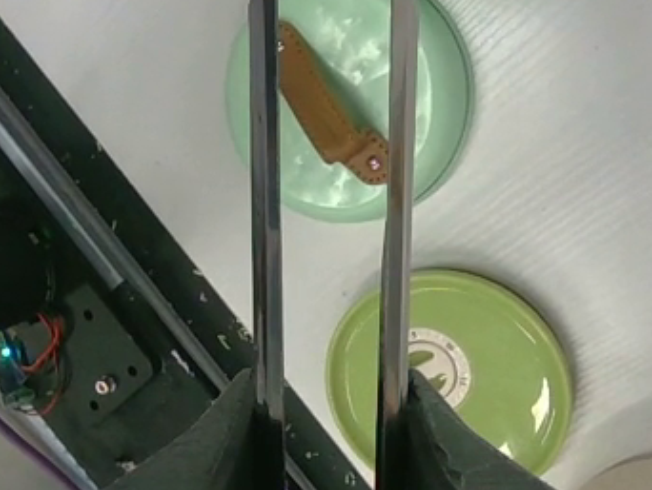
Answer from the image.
Question: Give me the depth of pixel (x=485, y=218). Measure in centimeters. Digits only.
Answer: 32.3

Question: Does the gap between the lens and pixel (x=39, y=222) exceed 20 cm? Write 1 for yes and 0 for no.
Answer: 1

Question: If I'm looking through this camera, how far away is pixel (x=447, y=224)? Measure in centimeters. Digits only.
Answer: 33.1

Question: Tell me how far it is between pixel (x=508, y=16) and pixel (x=447, y=224). Measure in centimeters. Digits only.
Answer: 8.9

Question: What's the spatial distance between pixel (x=485, y=218) and pixel (x=39, y=222)? Measure in centimeters. Digits only.
Answer: 24.2

Question: Which of these is closer to the viewer: pixel (x=227, y=220) or pixel (x=290, y=153)?
Answer: pixel (x=290, y=153)

Question: what depth is pixel (x=296, y=18) at
Measure in centimeters. Digits only.
Answer: 31.1

